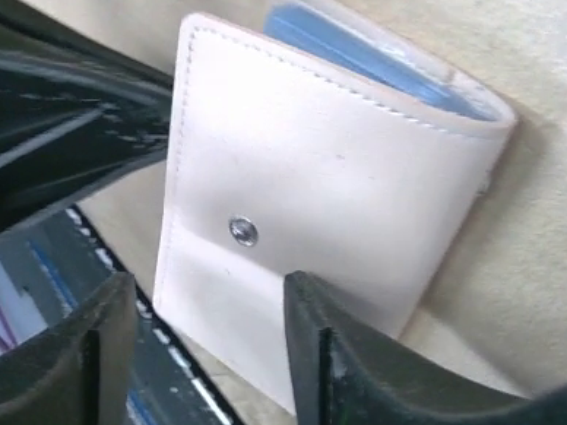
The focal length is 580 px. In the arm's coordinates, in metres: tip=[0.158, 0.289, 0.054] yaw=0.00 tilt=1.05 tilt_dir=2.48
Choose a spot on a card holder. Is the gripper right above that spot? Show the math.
Card holder: at (336, 151)
Where the gripper would land: (259, 266)
Gap right in the picture ≈ 0.025 m
Gap up in the picture ≈ 0.036 m
Picture right, in the arm's axes = (cos(yaw), sin(yaw)) = (cos(0.00), sin(0.00)) = (1.000, 0.000)
Picture up, in the arm's axes = (-sin(yaw), cos(yaw)) = (0.000, 1.000)
Move = gap right × picture right + gap up × picture up = 0.025 × (1.000, 0.000) + 0.036 × (0.000, 1.000) = (0.025, 0.036) m
Target = tip + move = (0.158, 0.289) + (0.025, 0.036) = (0.183, 0.325) m
Length of the move = √(0.025² + 0.036²) = 0.044 m
Lined up (within 0.02 m)? 0.044 ≥ 0.02, so no
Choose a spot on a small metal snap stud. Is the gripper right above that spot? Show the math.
Small metal snap stud: at (241, 228)
Where the gripper would land: (259, 266)
Gap right in the picture ≈ -0.004 m
Gap up in the picture ≈ 0.010 m
Picture right, in the arm's axes = (cos(yaw), sin(yaw)) = (cos(0.00), sin(0.00)) = (1.000, 0.000)
Picture up, in the arm's axes = (-sin(yaw), cos(yaw)) = (0.000, 1.000)
Move = gap right × picture right + gap up × picture up = -0.004 × (1.000, 0.000) + 0.010 × (0.000, 1.000) = (-0.004, 0.010) m
Target = tip + move = (0.158, 0.289) + (-0.004, 0.010) = (0.154, 0.299) m
Length of the move = √((-0.004)² + 0.010²) = 0.011 m
Lined up (within 0.02 m)? 0.011 < 0.02, so yes
